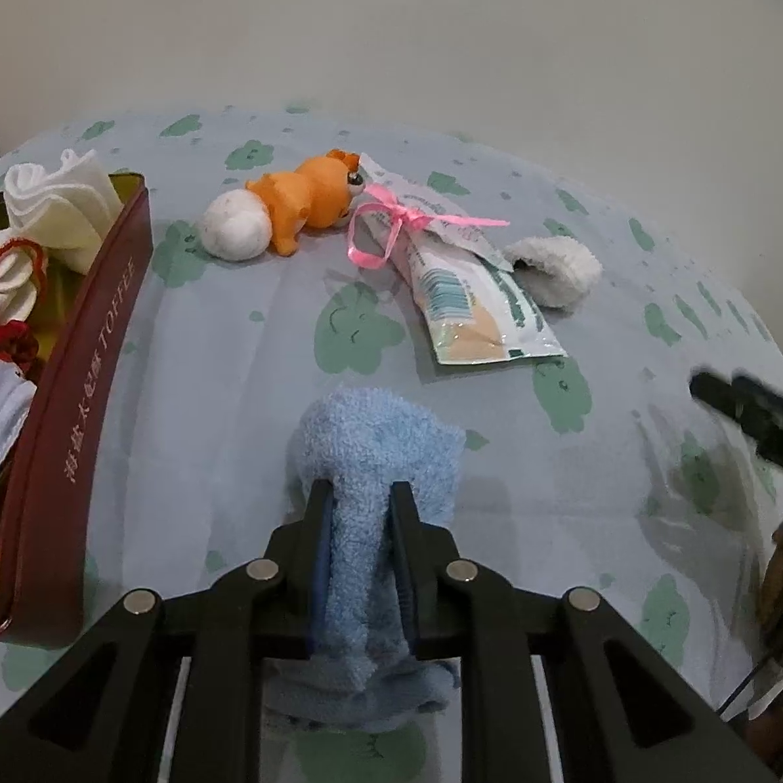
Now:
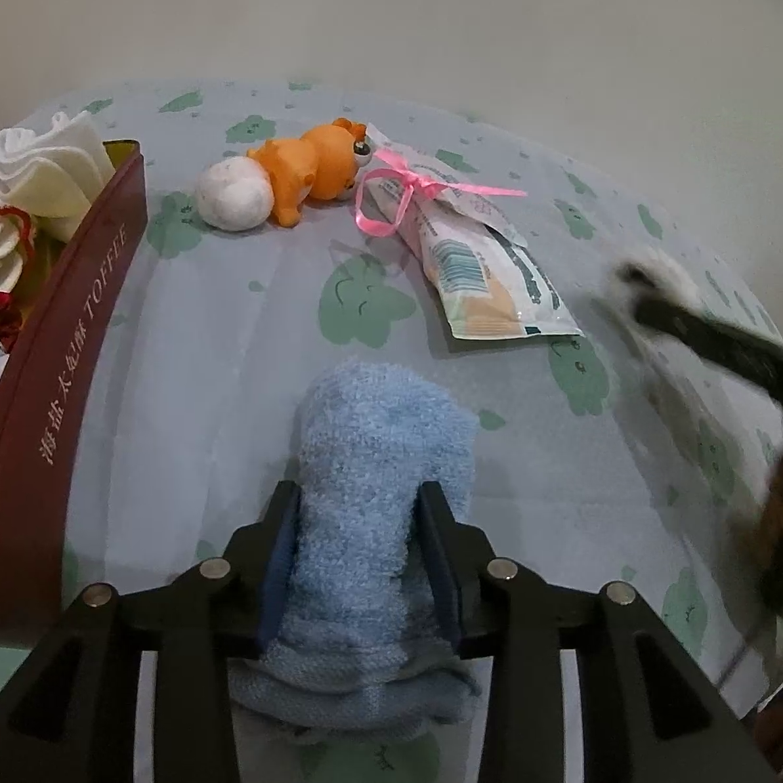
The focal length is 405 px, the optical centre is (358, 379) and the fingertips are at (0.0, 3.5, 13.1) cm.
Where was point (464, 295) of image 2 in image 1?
[449, 322]
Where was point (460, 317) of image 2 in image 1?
[446, 343]
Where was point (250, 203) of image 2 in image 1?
[250, 235]
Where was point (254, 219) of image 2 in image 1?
[254, 249]
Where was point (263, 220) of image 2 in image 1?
[263, 249]
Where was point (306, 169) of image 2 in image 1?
[302, 203]
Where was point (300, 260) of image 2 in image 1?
[297, 289]
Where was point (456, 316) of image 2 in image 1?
[442, 342]
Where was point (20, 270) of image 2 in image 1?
[34, 299]
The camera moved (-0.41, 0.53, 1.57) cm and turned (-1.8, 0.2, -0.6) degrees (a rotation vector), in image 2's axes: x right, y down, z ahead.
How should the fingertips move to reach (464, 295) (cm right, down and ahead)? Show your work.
Same point in image 1: (449, 322)
Lens distortion: too large to triangulate
Depth by eye ≈ 18.5 cm
Right of the camera ≈ 5.0 cm
Down from the camera ≈ -4.0 cm
Offset = (right, down, depth) − fingertips = (5.0, -4.0, 18.5) − (0.0, 3.5, 13.1) = (5.0, -7.5, 5.4) cm
Between the fingers? no
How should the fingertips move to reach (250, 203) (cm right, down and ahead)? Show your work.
Same point in image 1: (250, 235)
Lens distortion: too large to triangulate
Depth by eye ≈ 20.1 cm
Right of the camera ≈ -5.9 cm
Down from the camera ≈ -9.6 cm
Offset = (right, down, depth) − fingertips = (-5.9, -9.6, 20.1) − (0.0, 3.5, 13.1) = (-5.9, -13.1, 7.0) cm
Between the fingers? no
